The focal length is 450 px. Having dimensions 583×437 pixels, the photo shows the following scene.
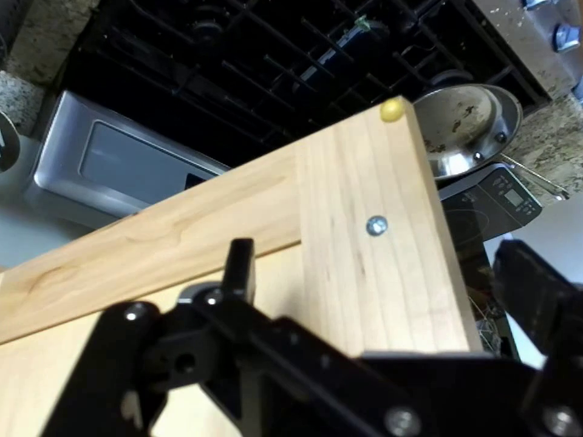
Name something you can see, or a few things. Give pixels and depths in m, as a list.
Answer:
- open door (279, 207): 0.206 m

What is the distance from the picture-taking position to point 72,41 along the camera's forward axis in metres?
0.730

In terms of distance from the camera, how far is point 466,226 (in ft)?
3.992

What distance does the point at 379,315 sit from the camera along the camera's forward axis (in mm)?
158

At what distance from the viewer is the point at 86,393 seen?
82mm

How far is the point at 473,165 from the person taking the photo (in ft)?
3.116

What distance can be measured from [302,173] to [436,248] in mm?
75

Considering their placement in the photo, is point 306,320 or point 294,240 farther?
point 294,240

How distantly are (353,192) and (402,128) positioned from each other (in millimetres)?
34

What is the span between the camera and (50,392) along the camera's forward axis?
0.232m

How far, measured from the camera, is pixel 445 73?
82.3cm

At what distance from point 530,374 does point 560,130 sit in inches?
43.10

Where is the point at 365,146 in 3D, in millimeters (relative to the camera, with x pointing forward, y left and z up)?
(195, -33, 32)

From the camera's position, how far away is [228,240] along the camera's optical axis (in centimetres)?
21.3

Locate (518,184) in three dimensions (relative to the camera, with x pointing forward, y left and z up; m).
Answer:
(1.065, -0.543, 0.082)

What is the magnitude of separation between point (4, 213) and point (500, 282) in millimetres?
733

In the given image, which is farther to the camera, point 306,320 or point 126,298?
point 126,298

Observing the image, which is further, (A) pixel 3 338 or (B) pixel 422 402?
(A) pixel 3 338
